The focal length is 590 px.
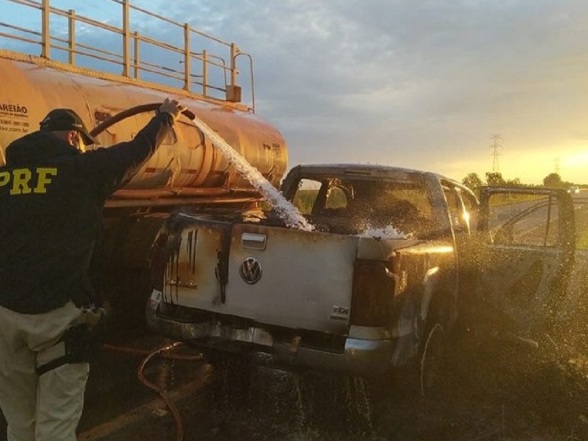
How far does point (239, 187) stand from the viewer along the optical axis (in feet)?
31.8

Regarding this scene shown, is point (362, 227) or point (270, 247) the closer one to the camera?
point (270, 247)

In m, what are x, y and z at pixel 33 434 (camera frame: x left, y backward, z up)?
(1.28, -2.87, -1.05)

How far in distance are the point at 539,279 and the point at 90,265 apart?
5.24 meters

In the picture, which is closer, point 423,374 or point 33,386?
point 33,386

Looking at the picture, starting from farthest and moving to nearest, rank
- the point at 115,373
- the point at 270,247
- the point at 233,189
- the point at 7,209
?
the point at 233,189
the point at 115,373
the point at 270,247
the point at 7,209

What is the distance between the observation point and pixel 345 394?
496 cm

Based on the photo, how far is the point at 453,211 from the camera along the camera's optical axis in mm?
6210

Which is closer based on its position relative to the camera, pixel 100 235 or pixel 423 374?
pixel 100 235

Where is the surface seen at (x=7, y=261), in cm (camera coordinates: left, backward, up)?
(132, -271, -19)

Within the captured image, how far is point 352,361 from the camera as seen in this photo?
3.87 metres

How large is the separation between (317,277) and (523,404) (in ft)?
7.31

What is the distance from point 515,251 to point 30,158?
17.2 ft

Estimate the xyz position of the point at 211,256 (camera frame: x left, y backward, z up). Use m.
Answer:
(0.61, -4.34, -0.26)

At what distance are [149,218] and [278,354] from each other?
3.58m

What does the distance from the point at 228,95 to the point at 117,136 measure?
4.55 meters

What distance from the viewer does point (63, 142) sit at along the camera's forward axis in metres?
2.85

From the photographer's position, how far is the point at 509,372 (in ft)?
17.9

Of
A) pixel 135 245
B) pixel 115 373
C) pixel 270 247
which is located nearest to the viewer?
pixel 270 247

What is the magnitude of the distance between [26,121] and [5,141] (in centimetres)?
35

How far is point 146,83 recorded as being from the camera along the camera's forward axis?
863cm

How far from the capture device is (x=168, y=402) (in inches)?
177

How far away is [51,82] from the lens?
6282 mm
